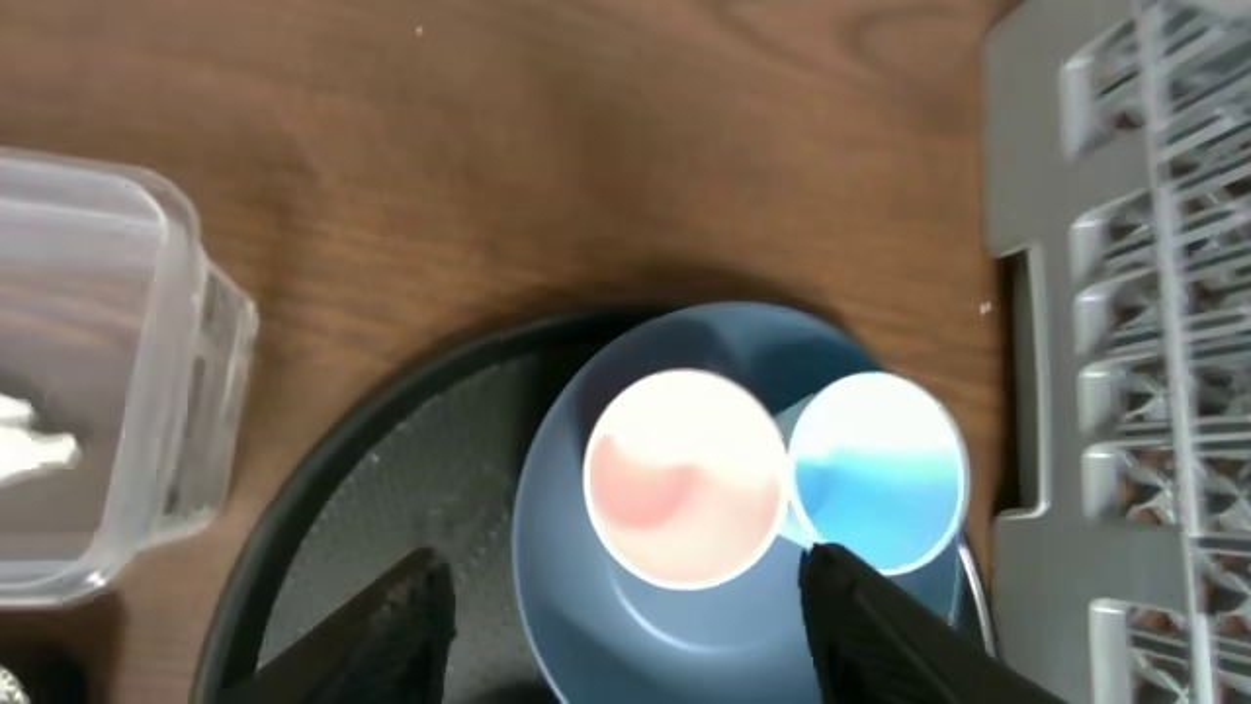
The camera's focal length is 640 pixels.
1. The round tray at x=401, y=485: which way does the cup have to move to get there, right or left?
Left
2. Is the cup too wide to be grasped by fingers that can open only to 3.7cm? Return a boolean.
True
